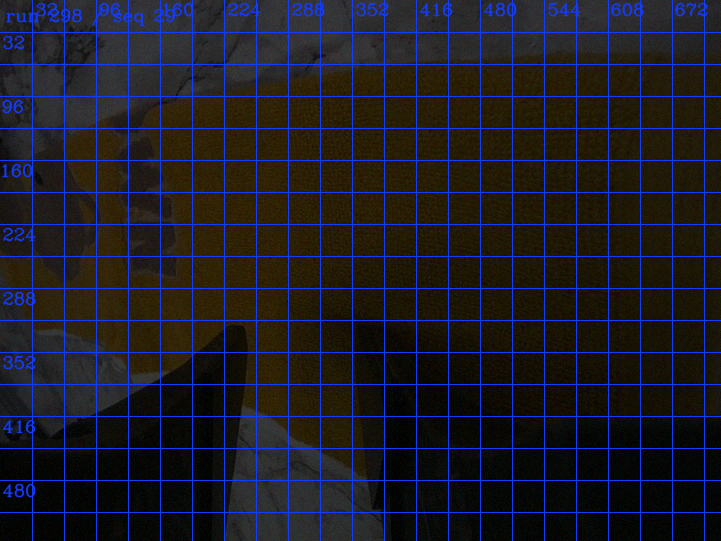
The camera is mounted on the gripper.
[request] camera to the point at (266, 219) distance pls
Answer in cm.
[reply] 16.3 cm
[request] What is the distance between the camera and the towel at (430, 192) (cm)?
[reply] 11.8 cm
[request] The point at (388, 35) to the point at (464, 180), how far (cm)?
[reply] 4.7 cm
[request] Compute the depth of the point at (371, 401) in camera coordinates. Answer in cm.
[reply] 12.0 cm
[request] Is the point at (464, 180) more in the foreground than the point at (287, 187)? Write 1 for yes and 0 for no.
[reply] 1
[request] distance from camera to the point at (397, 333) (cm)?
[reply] 13.6 cm
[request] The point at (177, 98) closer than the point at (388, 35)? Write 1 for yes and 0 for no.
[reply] 0
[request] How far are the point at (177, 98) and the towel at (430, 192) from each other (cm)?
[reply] 13.4 cm
